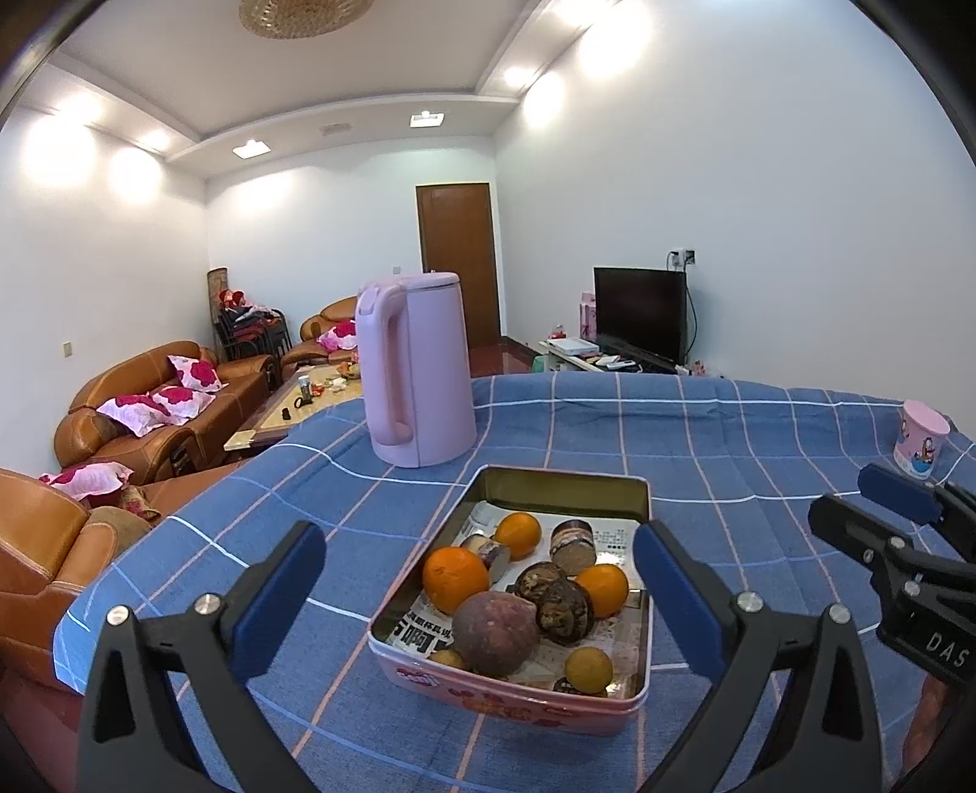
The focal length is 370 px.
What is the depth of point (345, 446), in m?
0.456
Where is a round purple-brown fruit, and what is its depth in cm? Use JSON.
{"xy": [496, 634], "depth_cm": 17.1}
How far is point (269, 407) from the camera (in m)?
1.780
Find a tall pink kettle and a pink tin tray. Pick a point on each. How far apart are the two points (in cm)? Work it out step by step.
Tall pink kettle: at (412, 337), depth: about 38.1 cm
Pink tin tray: at (615, 505), depth: about 30.6 cm
Difference across the image: about 24.9 cm
Depth difference = 38.1 - 30.6 = 7.5 cm
Total distance = sqrt(difference across the image^2 + depth difference^2) = sqrt(24.9^2 + 7.5^2) = 26.0 cm
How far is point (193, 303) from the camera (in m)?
2.999
